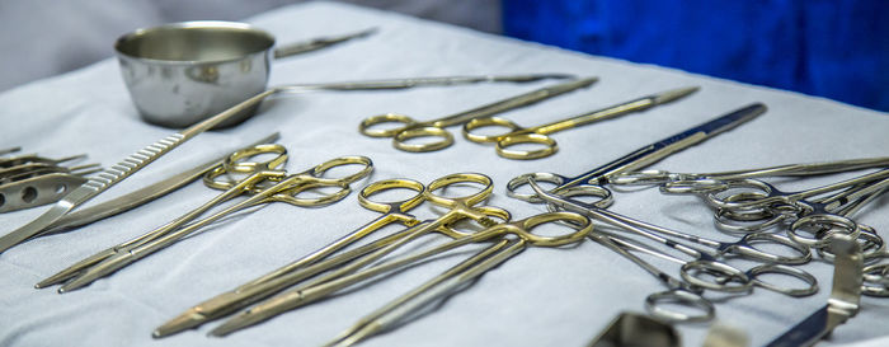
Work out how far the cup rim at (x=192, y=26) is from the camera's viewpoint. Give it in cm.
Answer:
Close to 78.4 centimeters.
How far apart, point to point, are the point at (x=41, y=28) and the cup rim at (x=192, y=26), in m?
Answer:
Around 0.220 meters.
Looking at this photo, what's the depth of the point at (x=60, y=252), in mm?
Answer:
I'd say 593 millimeters.
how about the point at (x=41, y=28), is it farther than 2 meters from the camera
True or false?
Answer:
False
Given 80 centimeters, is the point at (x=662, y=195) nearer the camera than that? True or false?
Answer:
True
